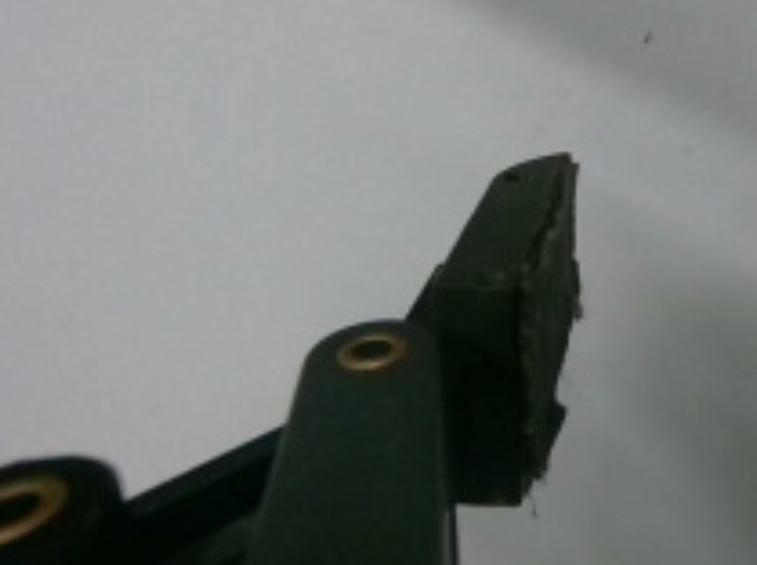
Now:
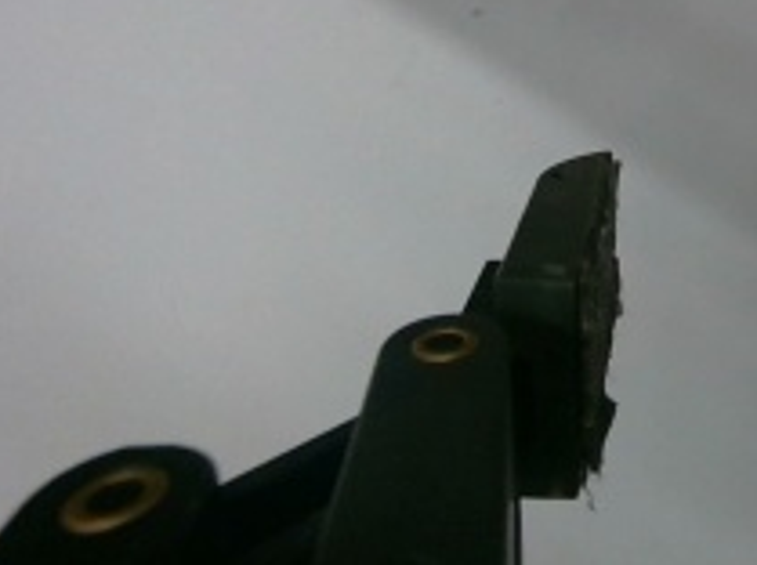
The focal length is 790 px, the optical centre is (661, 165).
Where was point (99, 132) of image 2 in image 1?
[99, 207]
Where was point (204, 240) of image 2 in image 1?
[219, 363]
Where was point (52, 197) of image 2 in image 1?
[6, 301]
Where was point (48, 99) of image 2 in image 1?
[41, 166]
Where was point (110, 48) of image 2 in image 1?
[140, 101]
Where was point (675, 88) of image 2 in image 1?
out of view
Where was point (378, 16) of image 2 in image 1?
[509, 47]
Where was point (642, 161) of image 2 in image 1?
out of view
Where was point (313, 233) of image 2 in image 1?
hidden
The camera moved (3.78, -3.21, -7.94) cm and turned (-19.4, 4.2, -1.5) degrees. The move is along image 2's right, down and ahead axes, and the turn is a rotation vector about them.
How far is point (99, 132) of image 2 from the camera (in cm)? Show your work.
Match in image 1: (99, 207)
Lens distortion: small
With the camera's turn undone = (99, 207) rotated by (19.4, -4.2, 1.5) degrees = (-20, -90)
Disparity in y = -90 − 132 = -222 px
Pixels from centre = -90 − 165 = -255 px
Depth = (focal length × move down − pixels from centre × move ahead) / disparity = (790 × (-3.21) − (-255) × (-7.94)) / (-222) = (-2535.9 − 2024.7) / (-222) = -4560.6 / (-222) = 20.5 cm
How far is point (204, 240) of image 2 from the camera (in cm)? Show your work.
Match in image 1: (219, 363)
Lens distortion: small
With the camera's turn undone = (219, 363) rotated by (19.4, -4.2, 1.5) degrees = (150, 81)
Disparity in y = 81 − 240 = -159 px
Pixels from centre = 81 − 165 = -84 px
Depth = (focal length × move down − pixels from centre × move ahead) / disparity = (790 × (-3.21) − (-84) × (-7.94)) / (-159) = (-2535.9 − 666.96) / (-159) = -3202.86 / (-159) = 20.1 cm
